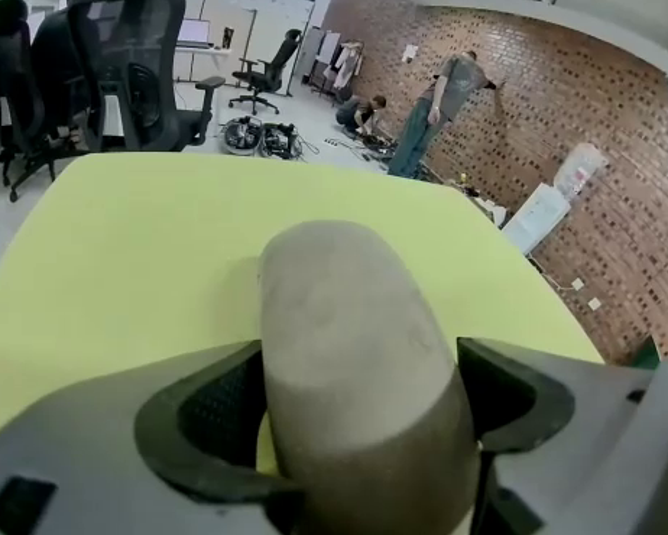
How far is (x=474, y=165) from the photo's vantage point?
6.627 ft

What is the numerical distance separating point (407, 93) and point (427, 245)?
374.9 cm

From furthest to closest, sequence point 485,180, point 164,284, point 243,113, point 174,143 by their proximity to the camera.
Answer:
point 243,113 → point 485,180 → point 174,143 → point 164,284

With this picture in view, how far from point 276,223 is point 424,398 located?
0.521 ft

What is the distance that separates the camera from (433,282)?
0.607 feet

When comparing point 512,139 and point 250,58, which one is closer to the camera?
point 512,139

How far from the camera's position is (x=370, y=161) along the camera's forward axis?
2251 mm

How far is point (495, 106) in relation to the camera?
160.0 centimetres

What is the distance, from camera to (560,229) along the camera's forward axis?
53.53 inches

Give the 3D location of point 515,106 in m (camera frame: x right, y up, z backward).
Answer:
(1.867, 1.642, -1.412)

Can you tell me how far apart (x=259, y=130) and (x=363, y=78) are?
3.469 meters

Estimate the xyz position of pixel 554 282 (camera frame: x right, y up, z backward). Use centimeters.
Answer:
(205.8, -22.1, -147.1)

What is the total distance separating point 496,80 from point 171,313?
3.117m

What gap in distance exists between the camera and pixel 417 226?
0.240 m

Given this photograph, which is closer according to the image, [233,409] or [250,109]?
[233,409]

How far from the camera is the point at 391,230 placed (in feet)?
0.715

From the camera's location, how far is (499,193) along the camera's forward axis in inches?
72.57
